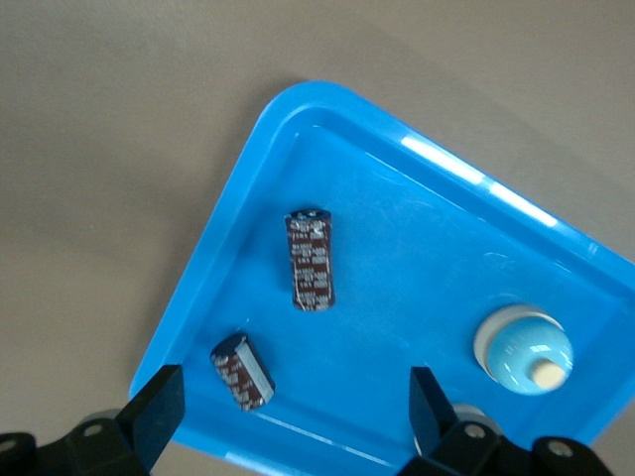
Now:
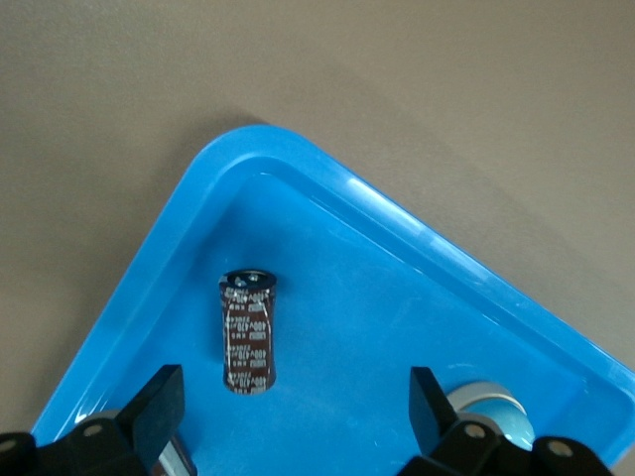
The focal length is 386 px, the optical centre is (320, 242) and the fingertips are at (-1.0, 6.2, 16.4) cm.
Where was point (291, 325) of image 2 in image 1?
[346, 255]
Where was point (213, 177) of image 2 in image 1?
[275, 129]
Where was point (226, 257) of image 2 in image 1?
[289, 200]
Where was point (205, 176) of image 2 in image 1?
[269, 129]
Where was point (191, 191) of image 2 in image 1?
[259, 143]
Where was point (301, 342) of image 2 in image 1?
[355, 270]
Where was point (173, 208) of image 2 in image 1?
[244, 159]
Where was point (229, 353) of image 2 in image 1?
[296, 276]
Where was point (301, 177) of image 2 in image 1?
[347, 123]
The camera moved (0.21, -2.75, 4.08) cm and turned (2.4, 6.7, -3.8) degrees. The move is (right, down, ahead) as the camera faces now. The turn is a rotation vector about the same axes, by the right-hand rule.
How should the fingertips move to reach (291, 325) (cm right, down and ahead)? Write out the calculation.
Match in image 1: (346, 255)
Lens distortion: small
Without the rotation = (346, 255) rotated by (-2.4, -6.7, 3.8) degrees = (299, 271)
Shift in y = 271 − 325 = -54 px
Pixels from centre = 271 − 242 = 29 px
Depth = (focal length × move down − pixels from centre × move ahead) / shift = (386 × (-2.75) − 29 × 4.08) / (-54) = (-1061.5 − 118.32) / (-54) = -1179.82 / (-54) = 21.8 cm
Right of the camera = (x − centre x) × depth / focal length = (291 − 320) × 21.8 / 386 = -1.6 cm
Down from the camera = (y − centre y) × depth / focal length = (325 − 242) × 21.8 / 386 = 4.7 cm
Offset = (right, down, depth) − fingertips = (-1.6, 4.7, 21.8) − (-1.0, 6.2, 16.4) = (-0.6, -1.5, 5.4) cm
Between the fingers? no
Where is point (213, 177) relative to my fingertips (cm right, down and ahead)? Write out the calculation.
Match in image 1: (275, 129)
Lens distortion: small
Without the rotation = (275, 129) rotated by (-2.4, -6.7, 3.8) degrees = (236, 140)
Shift in y = 140 − 177 = -37 px
Pixels from centre = 140 − 242 = -102 px
Depth = (focal length × move down − pixels from centre × move ahead) / shift = (386 × (-2.75) − (-102) × 4.08) / (-37) = (-1061.5 − (-416.16)) / (-37) = -645.34 / (-37) = 17.4 cm
Right of the camera = (x − centre x) × depth / focal length = (213 − 320) × 17.4 / 386 = -4.8 cm
Down from the camera = (y − centre y) × depth / focal length = (177 − 242) × 17.4 / 386 = -2.9 cm
Offset = (right, down, depth) − fingertips = (-4.8, -2.9, 17.4) − (-1.0, 6.2, 16.4) = (-3.8, -9.1, 1.0) cm
Between the fingers? no
